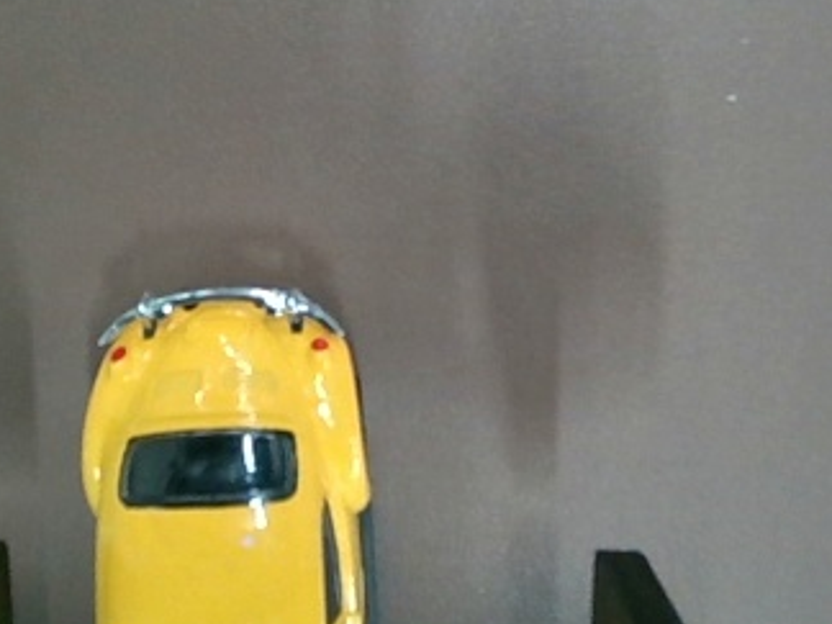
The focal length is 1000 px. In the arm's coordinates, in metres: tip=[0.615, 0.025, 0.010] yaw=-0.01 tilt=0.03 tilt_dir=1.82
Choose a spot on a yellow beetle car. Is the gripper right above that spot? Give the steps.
Yellow beetle car: pixel (227, 581)
Where the gripper would land: (310, 571)
Error right in the picture ≈ -0.011 m
Error up in the picture ≈ 0.005 m
Picture right, in the arm's axes = (cos(yaw), sin(yaw)) = (cos(-0.01), sin(-0.01)) = (1.000, -0.010)
Picture up, in the arm's axes = (-sin(yaw), cos(yaw)) = (0.010, 1.000)
Move = error right × picture right + error up × picture up = -0.011 × (1.000, -0.010) + 0.005 × (0.010, 1.000) = (-0.011, 0.005) m
Target = tip + move = (0.615, 0.025) + (-0.011, 0.005) = (0.604, 0.030) m
Distance to move = √((-0.011)² + 0.005²) = 0.012 m
Lined up (within 0.02 m)? 0.012 < 0.02, so yes
